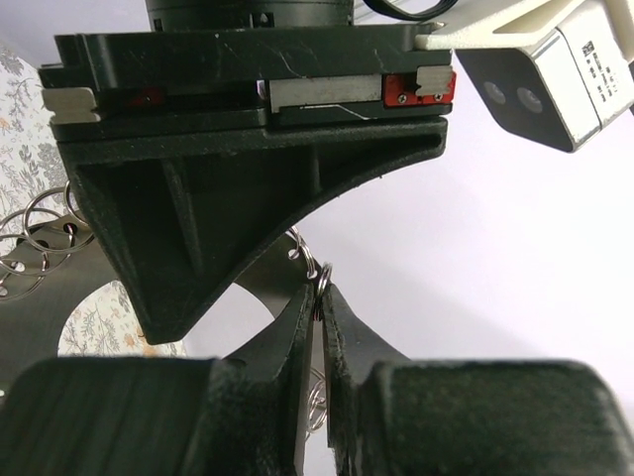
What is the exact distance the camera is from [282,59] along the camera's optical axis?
0.083 metres

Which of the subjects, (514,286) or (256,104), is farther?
(514,286)

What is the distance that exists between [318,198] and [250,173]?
0.021 m

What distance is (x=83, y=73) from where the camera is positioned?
3.01 inches

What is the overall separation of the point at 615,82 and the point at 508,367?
4.60 inches

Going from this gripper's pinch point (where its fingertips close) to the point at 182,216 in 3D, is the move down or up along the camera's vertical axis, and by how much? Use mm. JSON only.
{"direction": "up", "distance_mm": 26}

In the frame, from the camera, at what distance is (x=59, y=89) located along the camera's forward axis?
0.076 meters

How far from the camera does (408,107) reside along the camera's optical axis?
100 millimetres

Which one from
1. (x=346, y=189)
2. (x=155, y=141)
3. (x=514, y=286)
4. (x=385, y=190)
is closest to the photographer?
(x=155, y=141)

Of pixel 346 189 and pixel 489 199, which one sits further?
pixel 489 199

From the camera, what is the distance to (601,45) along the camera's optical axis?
0.104 meters

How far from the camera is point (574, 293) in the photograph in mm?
650

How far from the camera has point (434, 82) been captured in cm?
9.4

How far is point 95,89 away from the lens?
7.9cm

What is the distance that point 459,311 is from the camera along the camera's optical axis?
0.680 m

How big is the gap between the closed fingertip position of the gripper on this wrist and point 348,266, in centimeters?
58.1

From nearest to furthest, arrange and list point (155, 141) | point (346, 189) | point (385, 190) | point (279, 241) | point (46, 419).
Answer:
point (46, 419)
point (155, 141)
point (346, 189)
point (279, 241)
point (385, 190)

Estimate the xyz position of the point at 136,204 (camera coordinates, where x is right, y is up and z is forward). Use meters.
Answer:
(-0.053, 0.011, 0.111)

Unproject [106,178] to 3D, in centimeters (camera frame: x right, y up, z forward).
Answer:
(-5.7, 1.7, 10.3)

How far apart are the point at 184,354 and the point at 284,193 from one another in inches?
27.32

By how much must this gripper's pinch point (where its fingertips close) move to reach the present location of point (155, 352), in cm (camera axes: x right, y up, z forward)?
(-27.2, -16.3, 48.7)

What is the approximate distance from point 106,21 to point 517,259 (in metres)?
0.818

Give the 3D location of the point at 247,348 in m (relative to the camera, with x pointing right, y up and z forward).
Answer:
(-0.016, -0.024, 0.086)

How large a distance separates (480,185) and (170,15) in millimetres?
696

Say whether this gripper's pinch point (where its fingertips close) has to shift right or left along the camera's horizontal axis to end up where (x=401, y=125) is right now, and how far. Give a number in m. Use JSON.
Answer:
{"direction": "right", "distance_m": 0.022}

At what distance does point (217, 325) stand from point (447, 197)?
497 millimetres

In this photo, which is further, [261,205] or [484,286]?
[484,286]
